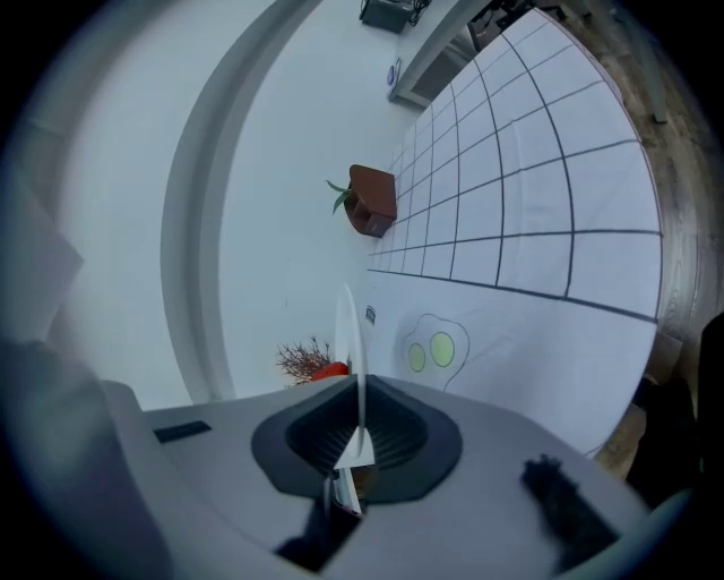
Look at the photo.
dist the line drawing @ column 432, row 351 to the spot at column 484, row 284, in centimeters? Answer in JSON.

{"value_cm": 12}

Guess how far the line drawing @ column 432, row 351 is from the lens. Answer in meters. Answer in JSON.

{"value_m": 0.23}

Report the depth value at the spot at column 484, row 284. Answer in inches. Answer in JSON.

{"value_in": 6}

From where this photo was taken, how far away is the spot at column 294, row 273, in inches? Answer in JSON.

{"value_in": 24}

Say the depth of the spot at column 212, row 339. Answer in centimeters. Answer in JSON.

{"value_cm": 56}

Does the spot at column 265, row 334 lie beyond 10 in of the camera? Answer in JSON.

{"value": true}

